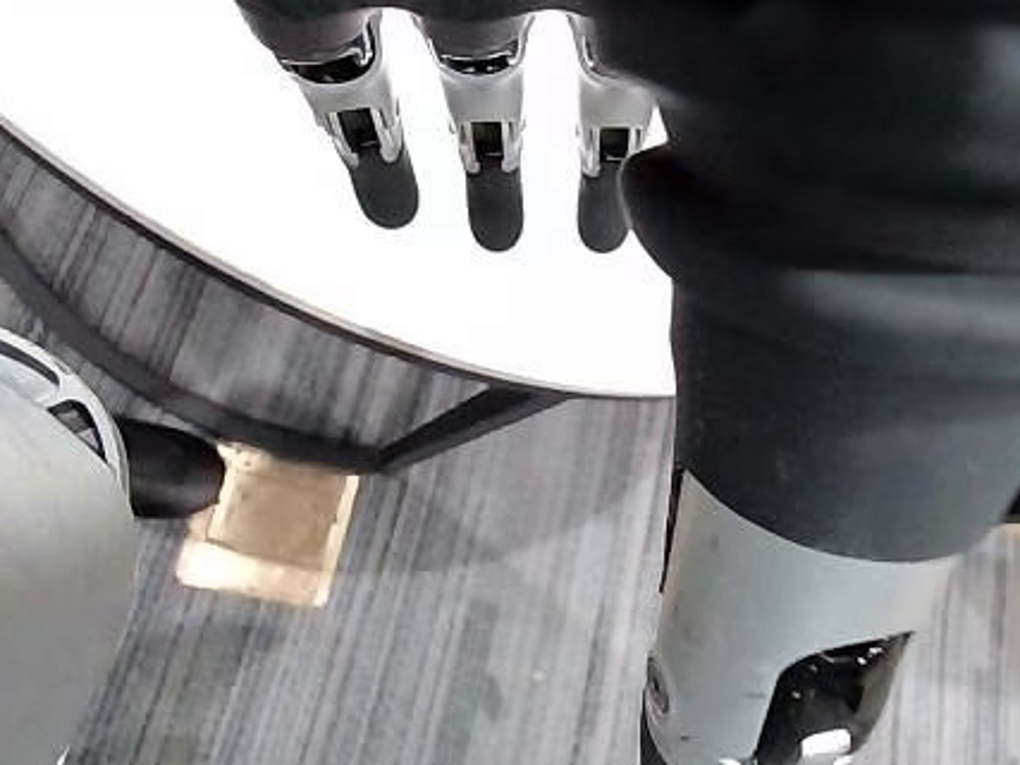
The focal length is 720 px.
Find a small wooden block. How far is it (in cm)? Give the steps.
Position in the image: (268, 541)
Edges: (249, 594), (284, 462)
Size in the image = sqrt((284 - 249)^2 + (594 - 462)^2) = 137 px
Real size: about 11.1 cm
Depth = focal length * real size / size in the image = 720 * 11.1 / 137 = 58.3 cm
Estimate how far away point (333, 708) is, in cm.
60.8
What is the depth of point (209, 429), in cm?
59.9
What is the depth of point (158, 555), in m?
0.570
